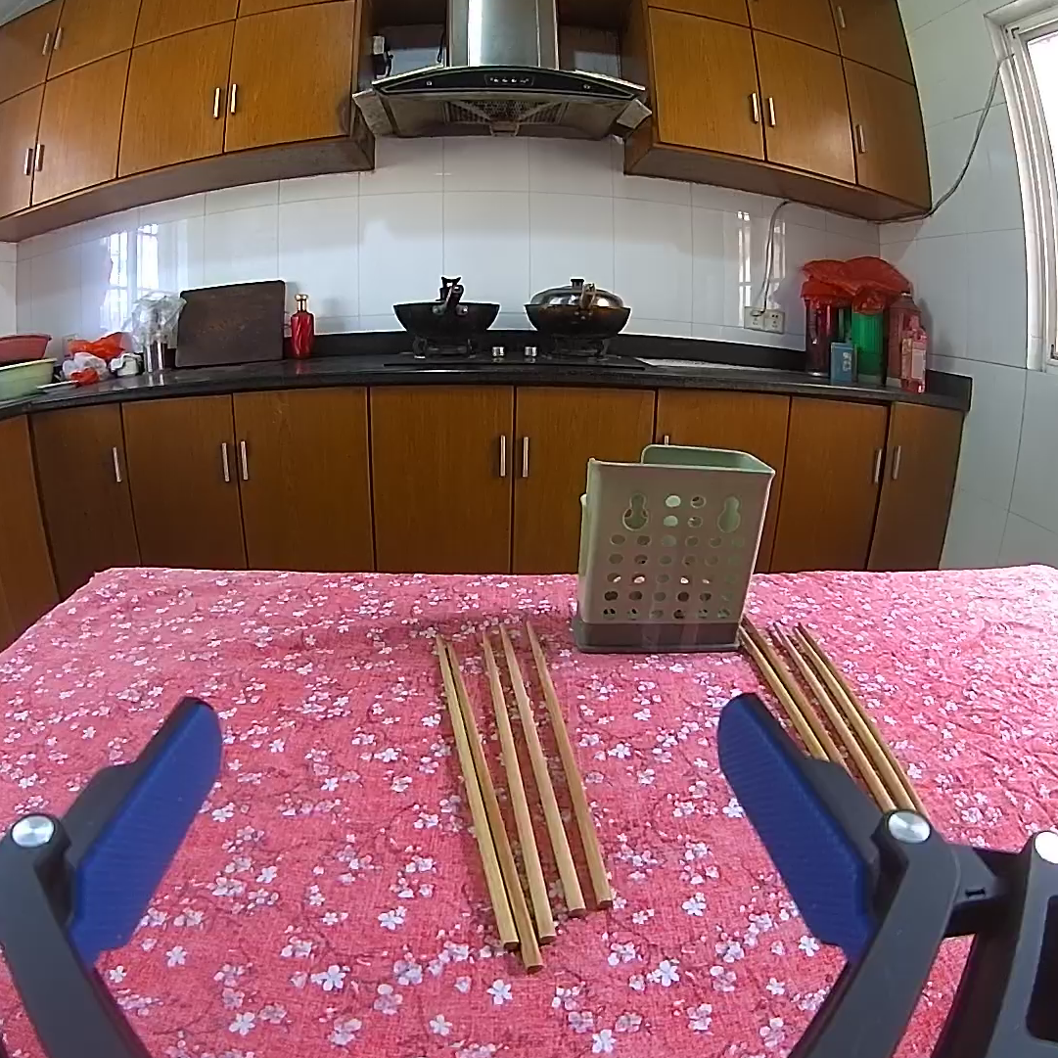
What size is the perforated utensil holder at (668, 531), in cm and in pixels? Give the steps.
True size ≈ 15.2 cm
Edge pixels: (666, 650), (680, 446)
Size in the image = √((680 - 666)² + (650 - 446)²) = 204 px
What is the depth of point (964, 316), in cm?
140.7
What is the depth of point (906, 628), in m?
0.436
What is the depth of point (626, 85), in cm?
130.8
